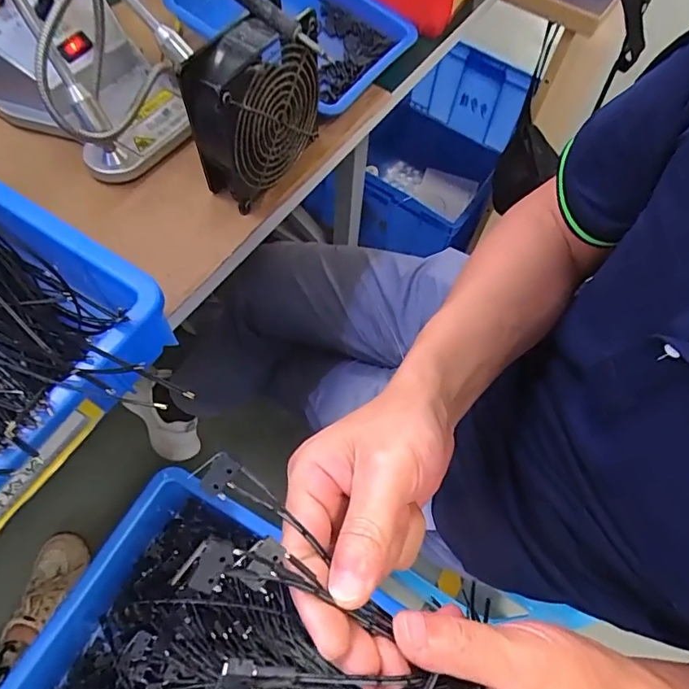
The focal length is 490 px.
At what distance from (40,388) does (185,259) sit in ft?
0.755

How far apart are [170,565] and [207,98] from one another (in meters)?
0.416

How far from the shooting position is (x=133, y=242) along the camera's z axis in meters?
0.459

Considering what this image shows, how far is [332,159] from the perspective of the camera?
47.2 cm

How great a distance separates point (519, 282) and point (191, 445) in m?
0.807

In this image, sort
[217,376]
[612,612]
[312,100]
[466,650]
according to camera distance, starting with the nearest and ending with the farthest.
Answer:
[466,650] → [612,612] → [312,100] → [217,376]

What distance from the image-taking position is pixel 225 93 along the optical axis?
332 mm

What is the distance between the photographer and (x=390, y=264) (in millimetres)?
614

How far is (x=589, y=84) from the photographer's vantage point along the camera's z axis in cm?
67.4

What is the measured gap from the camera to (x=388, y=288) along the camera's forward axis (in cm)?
60.2

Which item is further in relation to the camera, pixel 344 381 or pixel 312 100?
pixel 344 381

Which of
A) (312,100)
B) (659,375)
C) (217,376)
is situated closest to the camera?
(659,375)

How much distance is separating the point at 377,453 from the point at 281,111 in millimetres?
299

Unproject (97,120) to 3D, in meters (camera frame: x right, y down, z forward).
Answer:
(-0.199, -0.180, 0.396)

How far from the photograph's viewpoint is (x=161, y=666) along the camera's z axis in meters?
0.395

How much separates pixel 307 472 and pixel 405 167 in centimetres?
118.7

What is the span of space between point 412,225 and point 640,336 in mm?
845

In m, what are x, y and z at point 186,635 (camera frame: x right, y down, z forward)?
(-0.128, 0.237, 0.390)

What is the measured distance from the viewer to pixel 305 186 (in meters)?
0.458

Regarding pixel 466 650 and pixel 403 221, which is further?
pixel 403 221

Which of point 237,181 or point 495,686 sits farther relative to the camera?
point 237,181

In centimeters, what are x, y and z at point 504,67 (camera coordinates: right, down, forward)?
(40.3, -69.7, 123.5)

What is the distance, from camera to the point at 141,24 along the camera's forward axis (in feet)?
1.502
